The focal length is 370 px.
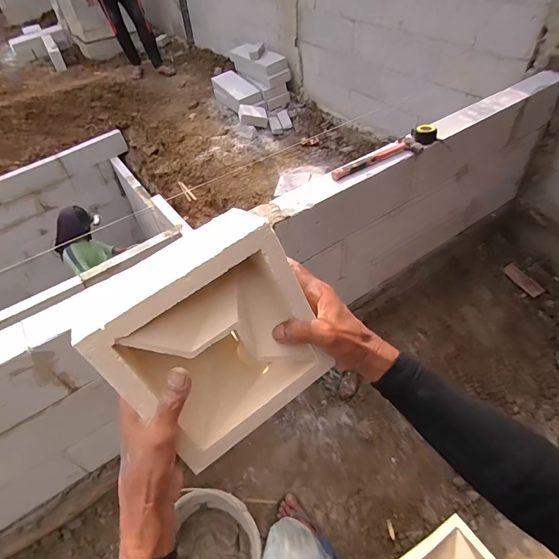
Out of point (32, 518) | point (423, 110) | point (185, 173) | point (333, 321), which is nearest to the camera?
point (333, 321)

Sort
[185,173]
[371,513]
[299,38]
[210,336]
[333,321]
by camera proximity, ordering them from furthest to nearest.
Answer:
[185,173]
[299,38]
[371,513]
[333,321]
[210,336]

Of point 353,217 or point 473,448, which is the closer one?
point 473,448

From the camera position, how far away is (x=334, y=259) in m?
1.26

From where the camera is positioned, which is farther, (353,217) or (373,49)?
(373,49)

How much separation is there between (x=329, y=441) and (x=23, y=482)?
0.90 m

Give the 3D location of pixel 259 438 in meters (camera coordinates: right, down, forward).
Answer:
(-0.073, 0.568, 1.339)

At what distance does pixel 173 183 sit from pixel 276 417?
5.584 ft

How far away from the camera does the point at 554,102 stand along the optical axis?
1.32 meters

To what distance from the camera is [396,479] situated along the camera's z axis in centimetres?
128.0

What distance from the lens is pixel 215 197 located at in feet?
7.41

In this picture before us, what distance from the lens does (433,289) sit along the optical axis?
160.4cm

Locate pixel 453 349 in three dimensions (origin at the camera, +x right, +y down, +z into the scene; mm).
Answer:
(708, 285, 1525)

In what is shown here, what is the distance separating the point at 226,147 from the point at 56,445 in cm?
187.8

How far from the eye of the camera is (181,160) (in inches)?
96.12

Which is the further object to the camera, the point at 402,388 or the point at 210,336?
the point at 402,388

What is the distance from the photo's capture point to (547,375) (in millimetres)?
1506

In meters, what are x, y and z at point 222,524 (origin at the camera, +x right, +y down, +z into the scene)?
(-0.169, 0.722, 1.099)

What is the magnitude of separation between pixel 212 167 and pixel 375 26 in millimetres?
1141

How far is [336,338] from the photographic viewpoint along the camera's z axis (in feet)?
1.28

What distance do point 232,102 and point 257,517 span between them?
2337mm

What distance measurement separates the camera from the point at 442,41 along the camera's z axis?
1.57 meters

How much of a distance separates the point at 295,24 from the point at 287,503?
2.34 meters
